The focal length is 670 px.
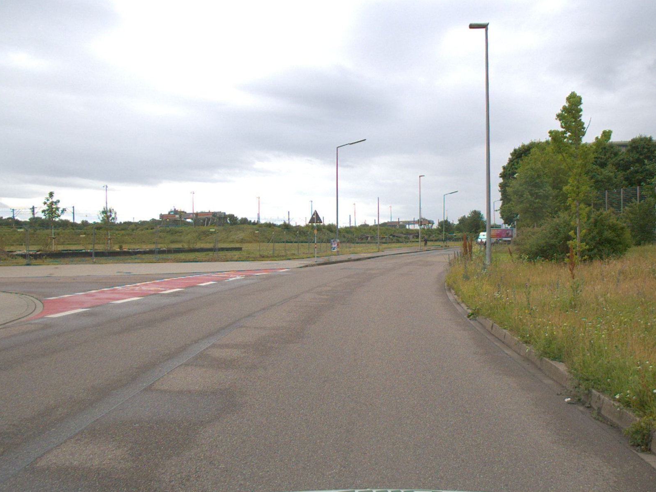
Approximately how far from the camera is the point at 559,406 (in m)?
5.78

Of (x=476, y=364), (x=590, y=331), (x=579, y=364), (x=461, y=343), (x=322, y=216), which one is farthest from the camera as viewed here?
(x=322, y=216)

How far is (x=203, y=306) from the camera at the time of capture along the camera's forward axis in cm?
1389

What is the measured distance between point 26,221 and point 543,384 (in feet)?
114

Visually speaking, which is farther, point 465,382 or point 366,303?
point 366,303

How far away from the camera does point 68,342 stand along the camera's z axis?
9270 millimetres

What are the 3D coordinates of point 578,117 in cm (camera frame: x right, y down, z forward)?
(780, -382, 2041)

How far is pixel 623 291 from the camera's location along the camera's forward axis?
416 inches

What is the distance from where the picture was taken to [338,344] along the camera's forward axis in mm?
9029

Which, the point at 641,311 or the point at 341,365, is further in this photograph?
the point at 641,311

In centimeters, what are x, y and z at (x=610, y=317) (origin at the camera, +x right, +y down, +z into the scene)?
(343, 83, 797)

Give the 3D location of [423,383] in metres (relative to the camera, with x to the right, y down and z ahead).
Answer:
(0.97, 1.33, 6.76)

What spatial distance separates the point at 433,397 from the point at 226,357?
2.91 metres

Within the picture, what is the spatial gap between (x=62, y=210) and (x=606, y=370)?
67217mm

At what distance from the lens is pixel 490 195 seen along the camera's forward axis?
71.5 feet

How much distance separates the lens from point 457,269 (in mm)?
19826

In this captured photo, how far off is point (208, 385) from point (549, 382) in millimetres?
3425

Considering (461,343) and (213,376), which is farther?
(461,343)

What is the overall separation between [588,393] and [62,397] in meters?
4.89

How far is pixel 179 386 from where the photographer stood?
6513 mm

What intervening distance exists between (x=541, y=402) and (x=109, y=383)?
4.12 meters

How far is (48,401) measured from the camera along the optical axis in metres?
5.94

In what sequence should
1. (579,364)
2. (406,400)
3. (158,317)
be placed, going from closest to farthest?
(406,400)
(579,364)
(158,317)
